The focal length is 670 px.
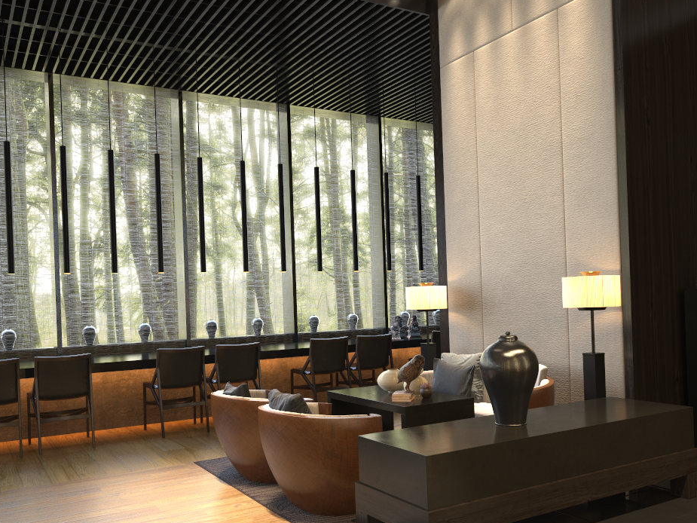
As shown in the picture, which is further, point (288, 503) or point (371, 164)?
point (371, 164)

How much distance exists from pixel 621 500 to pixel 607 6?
132 inches

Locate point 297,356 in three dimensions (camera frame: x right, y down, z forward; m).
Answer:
(-0.57, 1.06, 7.41)

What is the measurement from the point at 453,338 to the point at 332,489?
2880mm

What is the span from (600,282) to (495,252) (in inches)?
57.1

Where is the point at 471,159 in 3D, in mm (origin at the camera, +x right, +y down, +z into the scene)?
(1101, -911, 6036)

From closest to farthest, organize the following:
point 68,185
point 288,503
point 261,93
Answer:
point 288,503 → point 68,185 → point 261,93

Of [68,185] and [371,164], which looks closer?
[68,185]

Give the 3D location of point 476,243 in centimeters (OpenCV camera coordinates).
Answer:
(114, -16, 596)

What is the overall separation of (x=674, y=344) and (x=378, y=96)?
5480 millimetres

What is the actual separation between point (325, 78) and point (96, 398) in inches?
182

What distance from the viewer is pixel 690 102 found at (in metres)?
5.03

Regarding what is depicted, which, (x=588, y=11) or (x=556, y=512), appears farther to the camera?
(x=588, y=11)

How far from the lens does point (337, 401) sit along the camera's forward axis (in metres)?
5.09

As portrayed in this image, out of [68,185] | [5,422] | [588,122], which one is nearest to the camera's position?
[588,122]

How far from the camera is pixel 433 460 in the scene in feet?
9.42

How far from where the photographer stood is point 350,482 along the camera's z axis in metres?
3.61

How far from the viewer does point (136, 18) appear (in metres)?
6.43

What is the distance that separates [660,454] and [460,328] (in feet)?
8.61

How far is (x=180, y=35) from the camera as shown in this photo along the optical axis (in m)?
6.97

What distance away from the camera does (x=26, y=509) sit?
4.02 m

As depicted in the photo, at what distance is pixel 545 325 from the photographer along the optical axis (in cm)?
525

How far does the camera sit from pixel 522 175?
5.49 metres
